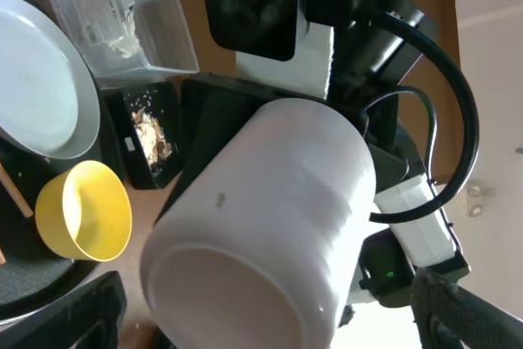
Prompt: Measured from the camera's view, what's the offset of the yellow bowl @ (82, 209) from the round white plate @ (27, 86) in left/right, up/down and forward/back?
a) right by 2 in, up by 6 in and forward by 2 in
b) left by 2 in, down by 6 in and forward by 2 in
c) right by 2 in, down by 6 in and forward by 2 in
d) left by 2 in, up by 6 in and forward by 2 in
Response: c

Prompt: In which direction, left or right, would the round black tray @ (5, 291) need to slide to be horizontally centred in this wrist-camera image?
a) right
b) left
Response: a

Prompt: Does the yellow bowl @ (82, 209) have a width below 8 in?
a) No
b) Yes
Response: b

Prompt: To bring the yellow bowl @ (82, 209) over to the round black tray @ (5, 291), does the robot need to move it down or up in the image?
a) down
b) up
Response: a

